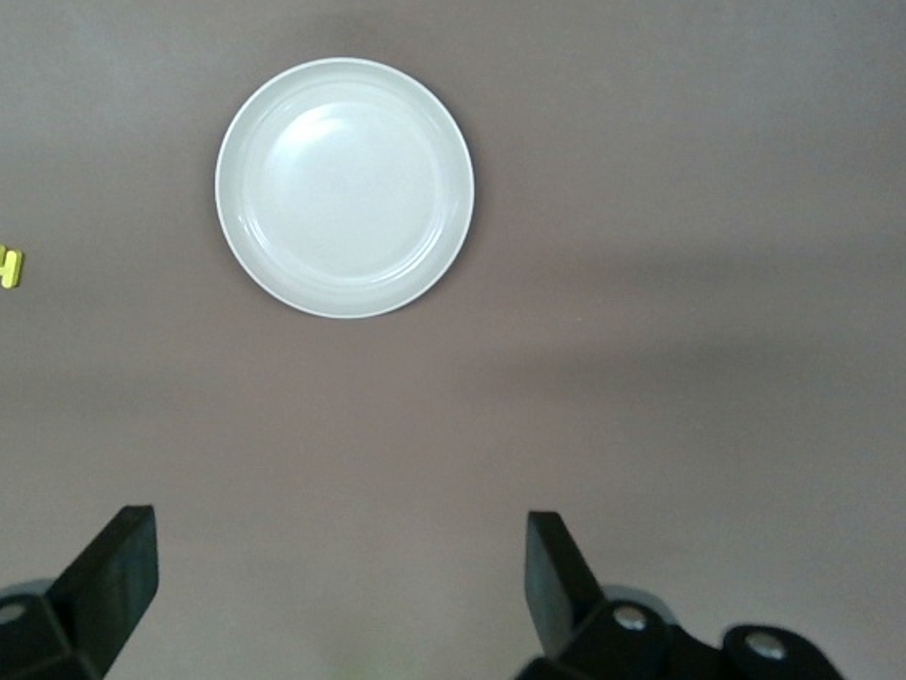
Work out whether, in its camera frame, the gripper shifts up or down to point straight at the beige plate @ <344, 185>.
Shift up.

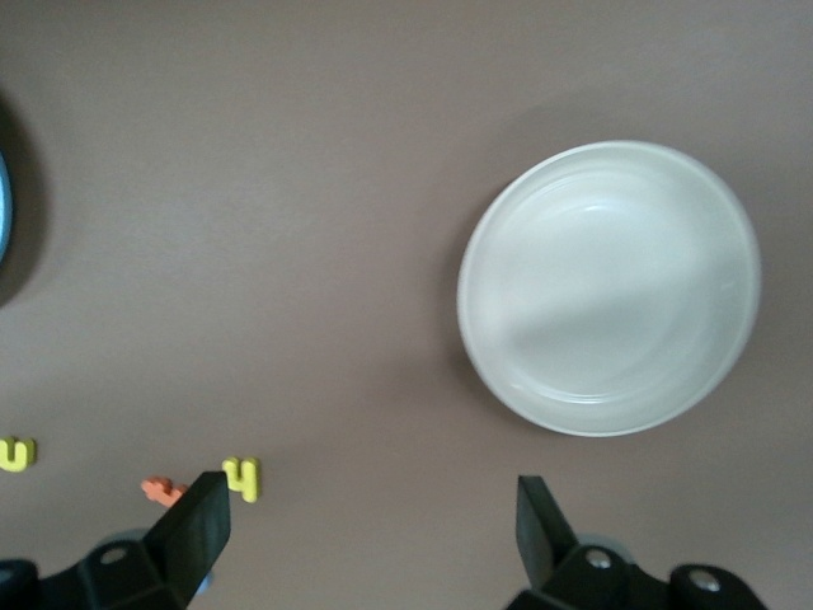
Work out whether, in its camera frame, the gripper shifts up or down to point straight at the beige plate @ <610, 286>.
Shift up.

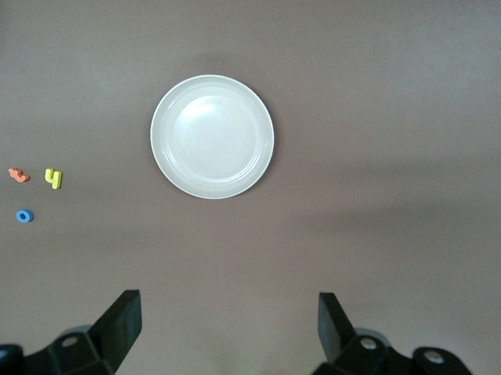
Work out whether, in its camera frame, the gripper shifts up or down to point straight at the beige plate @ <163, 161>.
Shift up.

